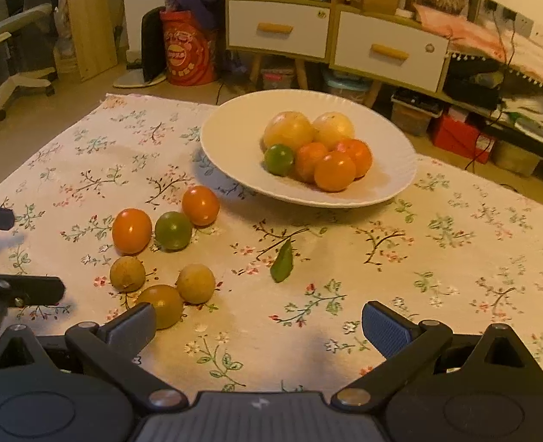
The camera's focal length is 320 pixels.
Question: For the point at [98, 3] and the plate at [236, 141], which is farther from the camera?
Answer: point at [98, 3]

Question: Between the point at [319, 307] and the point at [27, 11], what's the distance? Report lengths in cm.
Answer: 185

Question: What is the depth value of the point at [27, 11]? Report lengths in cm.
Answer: 98

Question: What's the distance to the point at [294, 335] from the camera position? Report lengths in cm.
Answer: 20

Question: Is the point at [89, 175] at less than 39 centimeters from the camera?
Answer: yep

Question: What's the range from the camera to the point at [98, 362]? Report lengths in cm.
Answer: 6

